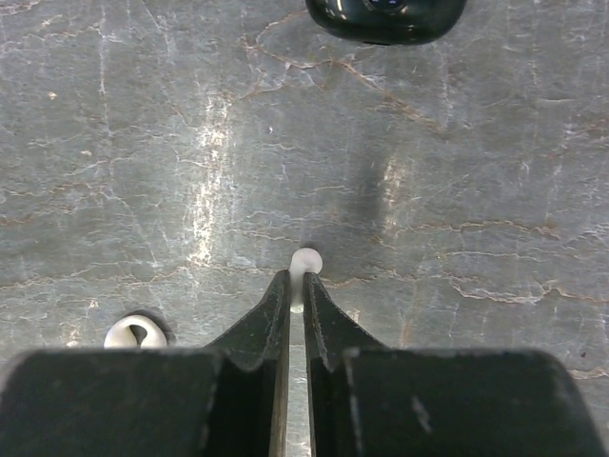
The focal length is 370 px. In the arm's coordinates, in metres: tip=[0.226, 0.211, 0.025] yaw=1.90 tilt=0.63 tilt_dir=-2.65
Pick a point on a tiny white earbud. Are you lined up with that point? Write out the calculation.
Tiny white earbud: pixel (304, 264)
Spot straight below the gripper: (300, 274)
Offset right in the image ≈ 0.001 m
Offset up in the image ≈ 0.004 m
Image right, in the arm's axes = (cos(yaw), sin(yaw)) = (cos(1.90), sin(1.90)) = (-0.323, 0.946)
Image up, in the arm's axes = (-sin(yaw), cos(yaw)) = (-0.946, -0.323)
Move = offset right * image right + offset up * image up = 0.001 * (-0.323, 0.946) + 0.004 * (-0.946, -0.323) = (-0.004, 0.000) m
Target = tip + move = (0.226, 0.211) + (-0.004, 0.000) = (0.222, 0.211) m
Distance to move = sqrt((-0.004)^2 + 0.000^2) = 0.004 m
Lined up (within 0.02 m)? 0.004 < 0.02, so yes
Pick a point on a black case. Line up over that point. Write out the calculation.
Black case: pixel (385, 14)
Spot straight below the gripper: (300, 274)
Offset right in the image ≈ 0.029 m
Offset up in the image ≈ 0.094 m
Image right, in the arm's axes = (cos(yaw), sin(yaw)) = (cos(1.90), sin(1.90)) = (-0.323, 0.946)
Image up, in the arm's axes = (-sin(yaw), cos(yaw)) = (-0.946, -0.323)
Move = offset right * image right + offset up * image up = 0.029 * (-0.323, 0.946) + 0.094 * (-0.946, -0.323) = (-0.098, -0.003) m
Target = tip + move = (0.226, 0.211) + (-0.098, -0.003) = (0.128, 0.208) m
Distance to move = sqrt((-0.098)^2 + (-0.003)^2) = 0.098 m
Already lined up (within 0.02 m)? 0.098 >= 0.02, so no
